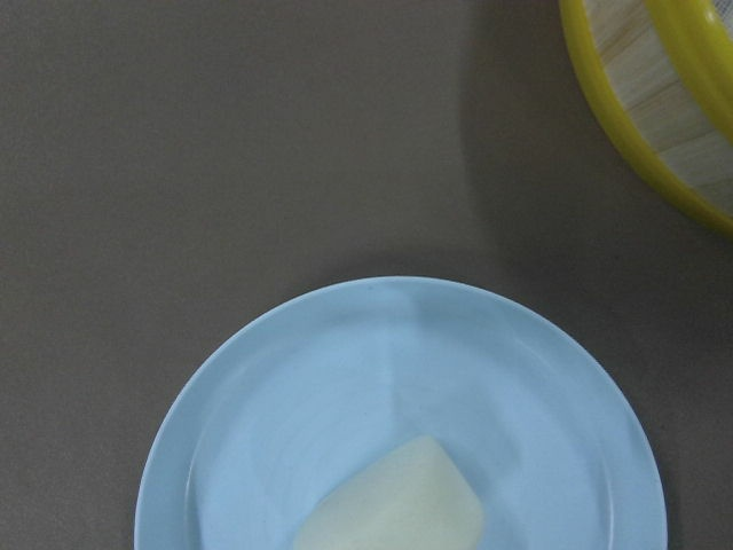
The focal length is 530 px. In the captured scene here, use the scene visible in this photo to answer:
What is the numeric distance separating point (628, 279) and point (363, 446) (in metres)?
0.117

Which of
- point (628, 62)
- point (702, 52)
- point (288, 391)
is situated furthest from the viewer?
point (288, 391)

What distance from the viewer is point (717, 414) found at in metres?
0.200

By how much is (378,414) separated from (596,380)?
7.6cm

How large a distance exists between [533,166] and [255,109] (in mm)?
107

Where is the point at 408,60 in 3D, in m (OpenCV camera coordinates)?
(0.016, -0.082, 0.201)

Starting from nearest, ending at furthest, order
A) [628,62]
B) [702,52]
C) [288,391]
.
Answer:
1. [702,52]
2. [628,62]
3. [288,391]

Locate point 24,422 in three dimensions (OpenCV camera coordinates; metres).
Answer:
(-0.133, 0.056, 0.206)

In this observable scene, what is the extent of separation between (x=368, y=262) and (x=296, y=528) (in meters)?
0.101

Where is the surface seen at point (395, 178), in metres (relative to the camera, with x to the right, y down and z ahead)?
(0.011, -0.038, 0.201)

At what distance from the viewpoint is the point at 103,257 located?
20.4cm

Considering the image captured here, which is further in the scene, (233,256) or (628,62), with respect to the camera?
(233,256)

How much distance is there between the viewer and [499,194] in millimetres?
201

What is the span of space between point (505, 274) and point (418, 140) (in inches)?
2.38

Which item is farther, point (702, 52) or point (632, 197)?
point (632, 197)

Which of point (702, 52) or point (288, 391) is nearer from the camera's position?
point (702, 52)

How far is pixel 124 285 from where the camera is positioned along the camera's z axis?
0.670ft

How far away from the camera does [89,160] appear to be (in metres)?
0.204

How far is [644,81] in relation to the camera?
162 millimetres

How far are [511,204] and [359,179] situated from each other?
0.058 m

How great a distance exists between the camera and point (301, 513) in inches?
7.64

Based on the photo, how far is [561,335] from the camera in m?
0.179

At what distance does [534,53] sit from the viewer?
0.656 ft
